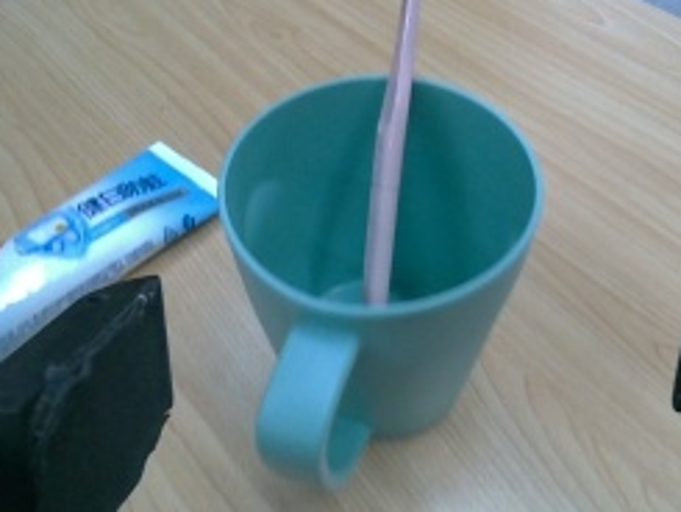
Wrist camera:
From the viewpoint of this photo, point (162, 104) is 14 inches away.
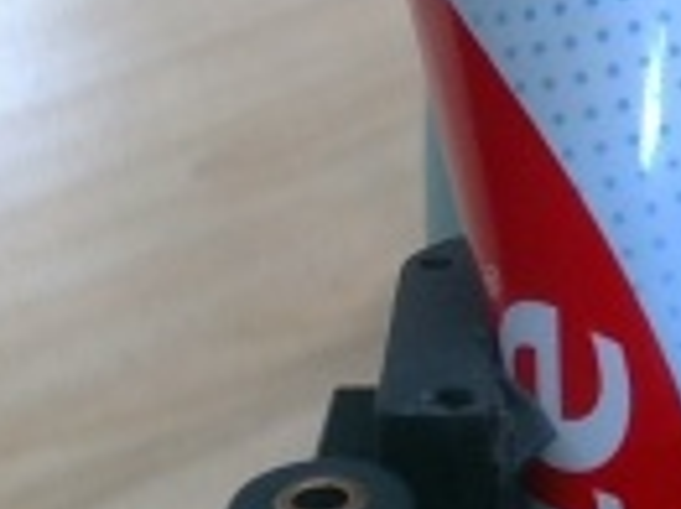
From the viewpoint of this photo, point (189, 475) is 10 inches away.
